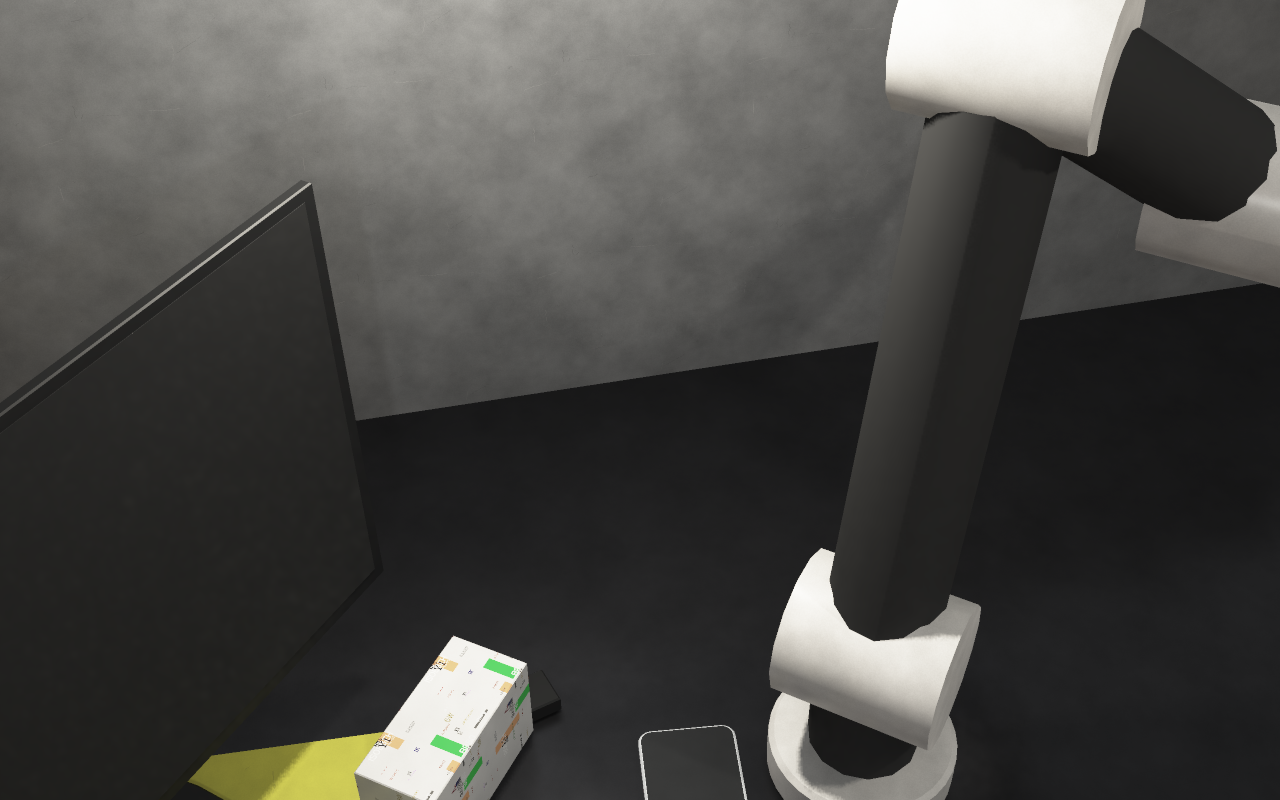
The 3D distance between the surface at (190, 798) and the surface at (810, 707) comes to 45.4 cm.
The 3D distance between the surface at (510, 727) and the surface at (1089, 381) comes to 68.6 cm.
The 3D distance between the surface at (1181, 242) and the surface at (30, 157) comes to 84.9 cm.
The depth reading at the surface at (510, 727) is 106.2 cm.
